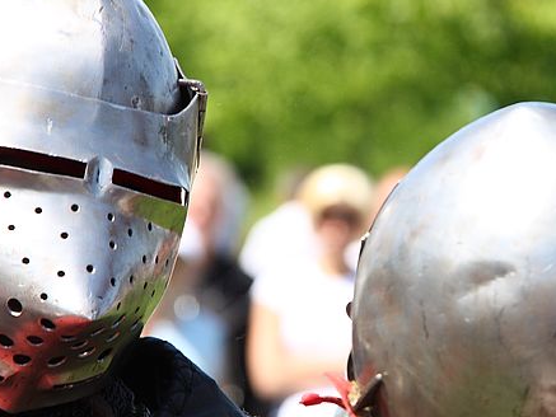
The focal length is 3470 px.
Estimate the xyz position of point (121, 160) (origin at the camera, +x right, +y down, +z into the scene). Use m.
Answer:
(-0.28, -0.08, 6.12)

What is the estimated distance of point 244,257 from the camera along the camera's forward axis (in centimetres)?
1715

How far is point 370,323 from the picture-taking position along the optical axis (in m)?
4.41

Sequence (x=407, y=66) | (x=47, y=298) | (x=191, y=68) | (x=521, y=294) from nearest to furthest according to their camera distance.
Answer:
(x=521, y=294) < (x=47, y=298) < (x=407, y=66) < (x=191, y=68)

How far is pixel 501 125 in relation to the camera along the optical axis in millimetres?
4385

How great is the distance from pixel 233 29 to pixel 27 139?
54508mm

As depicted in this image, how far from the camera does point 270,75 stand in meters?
58.6

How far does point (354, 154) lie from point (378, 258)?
49.3m

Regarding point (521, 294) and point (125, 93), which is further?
point (125, 93)

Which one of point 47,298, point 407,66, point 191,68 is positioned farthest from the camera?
point 191,68

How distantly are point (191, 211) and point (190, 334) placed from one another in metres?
0.67

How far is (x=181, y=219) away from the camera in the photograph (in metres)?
6.42

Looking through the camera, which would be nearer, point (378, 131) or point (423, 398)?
point (423, 398)

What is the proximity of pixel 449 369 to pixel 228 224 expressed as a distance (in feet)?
35.5

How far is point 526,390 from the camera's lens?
4.14 metres

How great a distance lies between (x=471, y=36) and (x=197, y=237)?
1212 inches

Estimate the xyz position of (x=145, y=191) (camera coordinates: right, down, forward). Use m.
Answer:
(-0.24, -0.03, 6.23)

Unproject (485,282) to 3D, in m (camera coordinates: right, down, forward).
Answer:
(0.25, 0.09, 4.18)

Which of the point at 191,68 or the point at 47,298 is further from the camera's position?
the point at 191,68

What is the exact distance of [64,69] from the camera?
6.16 meters

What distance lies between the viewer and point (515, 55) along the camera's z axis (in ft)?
146

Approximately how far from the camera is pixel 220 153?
62633 mm

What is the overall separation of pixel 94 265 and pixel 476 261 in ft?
6.12
